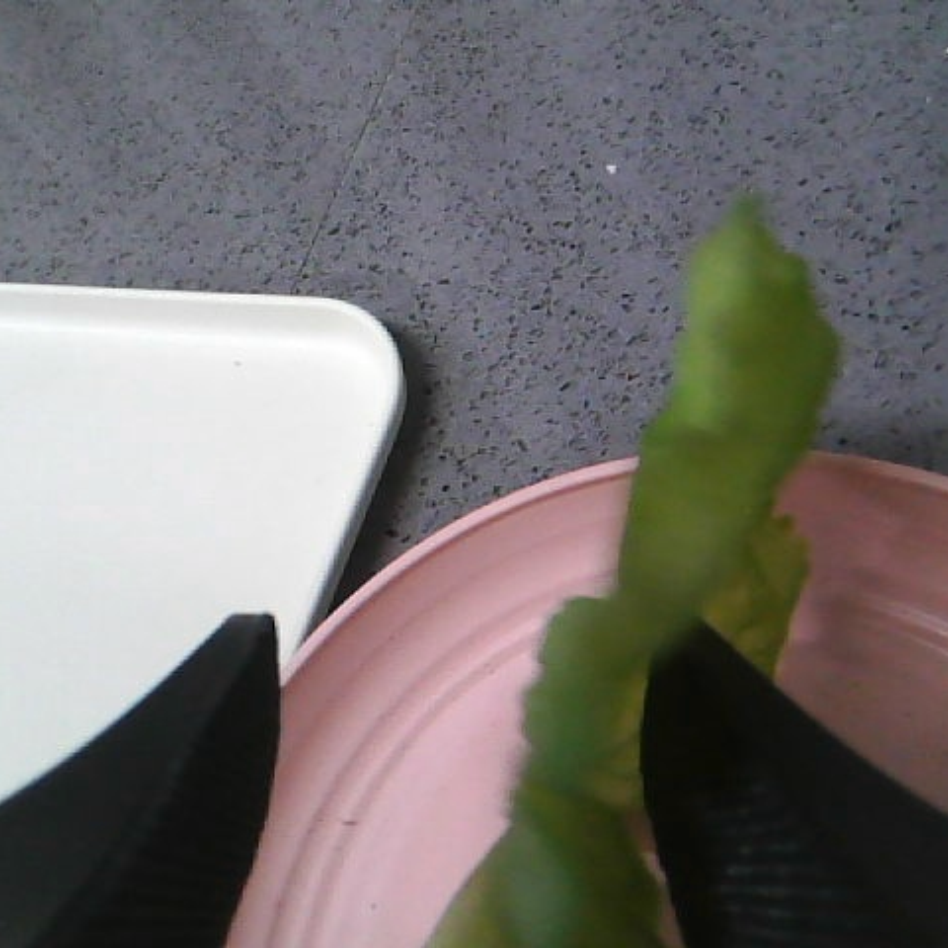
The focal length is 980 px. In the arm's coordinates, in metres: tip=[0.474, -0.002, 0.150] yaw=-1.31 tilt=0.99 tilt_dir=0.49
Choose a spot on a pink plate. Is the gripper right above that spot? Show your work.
Pink plate: pixel (945, 646)
Spot straight below the gripper: (492, 709)
Error right in the picture ≈ 0.064 m
Error up in the picture ≈ 0.024 m
Picture right, in the arm's axes = (cos(yaw), sin(yaw)) = (cos(-1.31), sin(-1.31)) = (0.258, -0.966)
Picture up, in the arm's axes = (-sin(yaw), cos(yaw)) = (0.966, 0.258)
Move = error right × picture right + error up × picture up = 0.064 × (0.258, -0.966) + 0.024 × (0.966, 0.258) = (0.040, -0.056) m
New position = tip + move = (0.474, -0.002) + (0.040, -0.056) = (0.514, -0.058) m
Distance to move = √(0.040² + (-0.056)²) = 0.069 m
Lined up (within 0.02 m)? 0.069 ≥ 0.02, so no
